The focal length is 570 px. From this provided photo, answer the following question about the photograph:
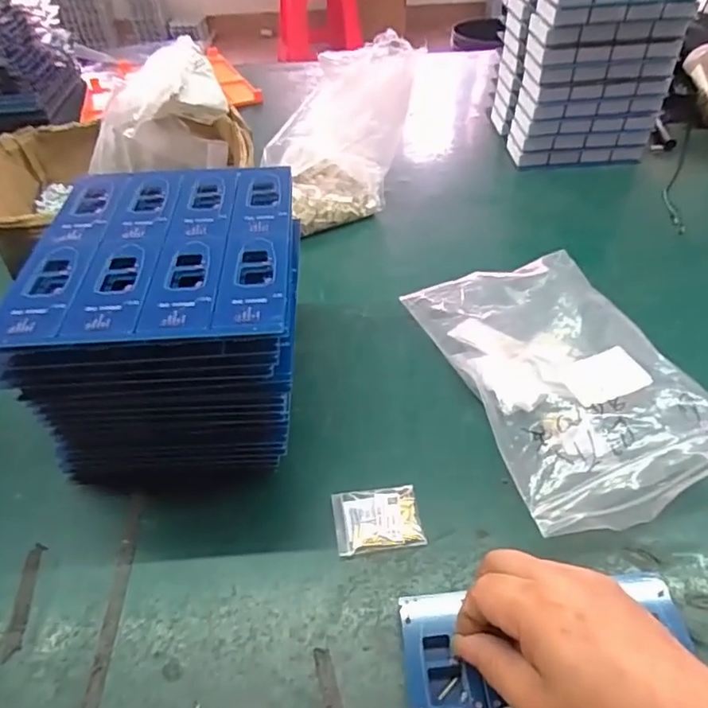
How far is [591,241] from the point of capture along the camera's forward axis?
621 mm

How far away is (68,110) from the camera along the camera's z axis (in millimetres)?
855

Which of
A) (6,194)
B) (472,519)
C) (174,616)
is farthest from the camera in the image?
(6,194)

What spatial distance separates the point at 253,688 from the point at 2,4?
0.870 metres

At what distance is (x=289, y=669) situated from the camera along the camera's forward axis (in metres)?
0.332

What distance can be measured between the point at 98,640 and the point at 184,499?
102 millimetres

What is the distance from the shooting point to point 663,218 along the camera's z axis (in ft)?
2.098

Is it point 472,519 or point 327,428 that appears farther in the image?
point 327,428

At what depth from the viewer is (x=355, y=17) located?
2.545 metres

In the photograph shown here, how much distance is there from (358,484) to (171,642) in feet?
0.509

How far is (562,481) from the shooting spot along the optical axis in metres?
0.360

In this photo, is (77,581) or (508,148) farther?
(508,148)

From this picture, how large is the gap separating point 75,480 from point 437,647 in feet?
0.944

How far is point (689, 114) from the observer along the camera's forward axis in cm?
80.0

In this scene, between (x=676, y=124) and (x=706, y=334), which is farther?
(x=676, y=124)

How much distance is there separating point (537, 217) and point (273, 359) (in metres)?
0.459

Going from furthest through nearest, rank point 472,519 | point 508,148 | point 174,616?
point 508,148, point 472,519, point 174,616

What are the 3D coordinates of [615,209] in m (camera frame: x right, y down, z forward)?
(0.308, -0.170, 0.665)

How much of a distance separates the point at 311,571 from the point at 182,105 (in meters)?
0.483

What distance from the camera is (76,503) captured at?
0.411 metres

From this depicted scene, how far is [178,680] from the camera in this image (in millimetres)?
330

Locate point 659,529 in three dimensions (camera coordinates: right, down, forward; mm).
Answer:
(208, 119, 384)

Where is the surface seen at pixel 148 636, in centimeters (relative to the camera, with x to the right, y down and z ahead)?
(-12.6, 17.3, 34.7)
